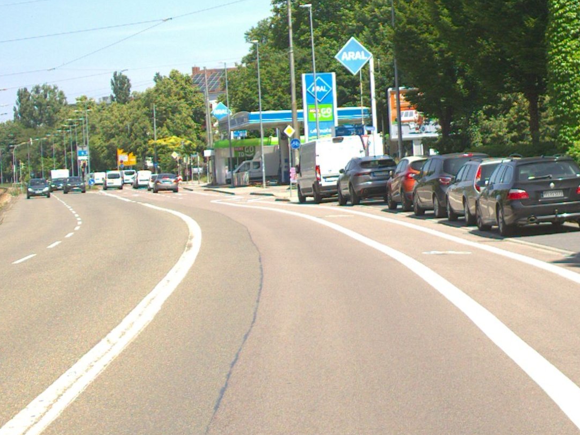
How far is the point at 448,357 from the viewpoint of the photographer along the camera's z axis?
47.2 feet

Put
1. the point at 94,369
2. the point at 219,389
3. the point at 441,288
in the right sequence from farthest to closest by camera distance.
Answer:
1. the point at 441,288
2. the point at 94,369
3. the point at 219,389

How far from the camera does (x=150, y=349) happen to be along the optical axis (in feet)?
49.4

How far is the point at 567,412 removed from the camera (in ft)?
37.1

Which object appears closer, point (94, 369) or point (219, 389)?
point (219, 389)

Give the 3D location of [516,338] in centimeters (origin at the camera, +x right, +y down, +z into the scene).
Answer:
(192, 102, 1559)

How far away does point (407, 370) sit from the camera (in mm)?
13299

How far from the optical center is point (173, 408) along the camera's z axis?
11491mm

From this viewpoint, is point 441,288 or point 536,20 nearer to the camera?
point 441,288

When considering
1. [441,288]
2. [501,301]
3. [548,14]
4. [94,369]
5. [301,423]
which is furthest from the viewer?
[548,14]

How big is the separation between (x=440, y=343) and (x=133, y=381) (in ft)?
10.6

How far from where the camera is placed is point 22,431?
10646mm

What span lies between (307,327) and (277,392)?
4464 millimetres

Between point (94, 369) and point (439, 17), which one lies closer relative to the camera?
point (94, 369)

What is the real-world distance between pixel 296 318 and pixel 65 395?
546 centimetres

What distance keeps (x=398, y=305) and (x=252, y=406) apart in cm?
757

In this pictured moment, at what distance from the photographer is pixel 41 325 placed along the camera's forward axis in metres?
18.4

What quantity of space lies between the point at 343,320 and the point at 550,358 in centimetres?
334

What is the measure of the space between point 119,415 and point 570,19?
3896cm

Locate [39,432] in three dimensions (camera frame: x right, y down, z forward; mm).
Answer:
(-1446, 1232, 10689)

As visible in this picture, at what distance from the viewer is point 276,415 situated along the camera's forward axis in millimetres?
11041

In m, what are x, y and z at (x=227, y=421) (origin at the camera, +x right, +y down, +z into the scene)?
(-0.36, 1.19, 10.82)

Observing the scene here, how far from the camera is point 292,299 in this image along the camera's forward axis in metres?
19.7
